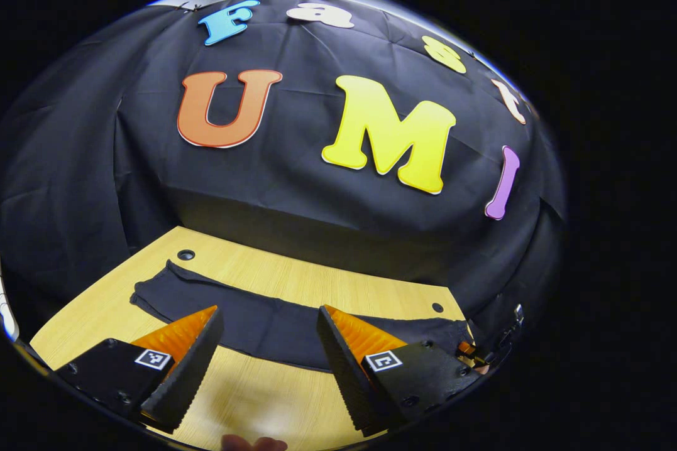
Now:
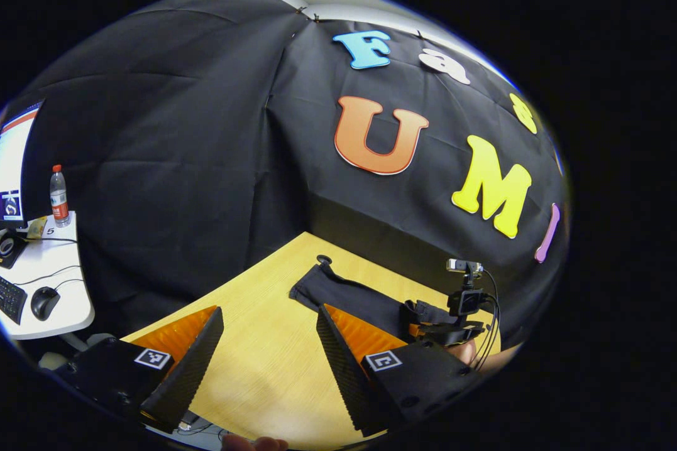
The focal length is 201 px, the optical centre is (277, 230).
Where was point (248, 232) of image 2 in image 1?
[128, 237]
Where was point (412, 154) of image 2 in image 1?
[261, 114]
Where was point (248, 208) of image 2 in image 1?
[120, 213]
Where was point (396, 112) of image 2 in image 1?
[242, 74]
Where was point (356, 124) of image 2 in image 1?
[198, 100]
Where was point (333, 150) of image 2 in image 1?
[177, 135]
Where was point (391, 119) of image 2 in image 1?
[236, 83]
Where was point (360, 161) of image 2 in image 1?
[203, 138]
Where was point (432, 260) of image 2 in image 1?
[325, 236]
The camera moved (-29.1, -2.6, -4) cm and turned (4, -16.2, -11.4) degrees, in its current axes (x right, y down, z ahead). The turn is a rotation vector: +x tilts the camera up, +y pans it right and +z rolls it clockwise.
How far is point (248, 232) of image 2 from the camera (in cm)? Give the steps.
Match in image 1: (128, 237)
Lens distortion: too large to triangulate
Depth by eye ≈ 88.3 cm
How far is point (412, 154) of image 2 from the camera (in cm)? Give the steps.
Match in image 1: (261, 114)
Lens distortion: too large to triangulate
Depth by eye ≈ 51.6 cm
